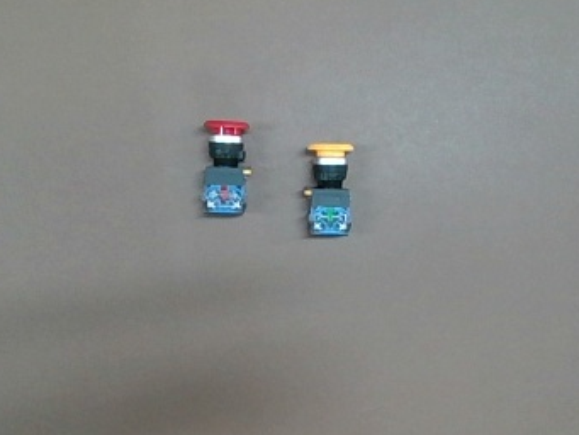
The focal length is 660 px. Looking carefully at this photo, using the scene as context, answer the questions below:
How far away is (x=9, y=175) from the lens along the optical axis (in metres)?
0.58

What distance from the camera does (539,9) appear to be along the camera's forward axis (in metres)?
0.58

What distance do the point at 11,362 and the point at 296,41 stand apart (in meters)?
0.38

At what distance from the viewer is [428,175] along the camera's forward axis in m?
0.59

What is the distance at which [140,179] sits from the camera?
0.58 m

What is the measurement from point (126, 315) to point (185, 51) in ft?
0.77

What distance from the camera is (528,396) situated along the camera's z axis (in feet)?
1.95

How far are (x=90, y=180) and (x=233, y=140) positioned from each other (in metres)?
0.13

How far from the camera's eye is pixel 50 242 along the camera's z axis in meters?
0.58

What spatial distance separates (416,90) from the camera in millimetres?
583

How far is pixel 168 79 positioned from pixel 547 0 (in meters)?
0.33

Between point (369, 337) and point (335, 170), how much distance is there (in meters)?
0.15

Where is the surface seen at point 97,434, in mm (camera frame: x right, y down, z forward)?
(-177, 200, 592)

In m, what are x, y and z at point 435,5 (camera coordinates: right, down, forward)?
(0.125, -0.179, 0.580)

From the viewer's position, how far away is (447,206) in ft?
1.93

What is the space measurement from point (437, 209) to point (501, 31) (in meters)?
0.16

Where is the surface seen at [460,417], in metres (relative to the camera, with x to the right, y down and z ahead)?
(0.160, 0.186, 0.594)

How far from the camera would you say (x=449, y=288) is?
590 millimetres
